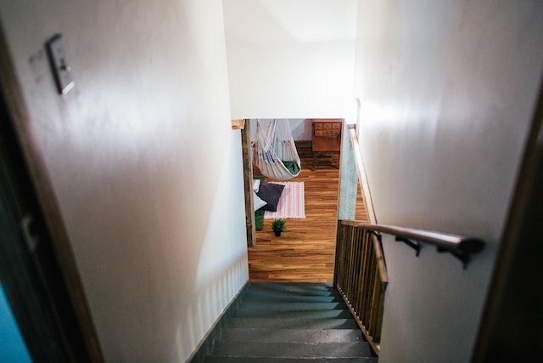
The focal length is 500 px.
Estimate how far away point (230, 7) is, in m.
2.65
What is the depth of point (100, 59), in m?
1.34
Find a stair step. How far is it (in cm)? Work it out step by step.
Location: (291, 349)
Opposite edges: (215, 349), (371, 349)
Span in the image = 371 - 215 = 156 px
Real span ≈ 72.6 cm
Distance = focal length * real span / span in the image = 500 * 72.6 / 156 = 232.7 cm
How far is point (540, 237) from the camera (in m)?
1.05
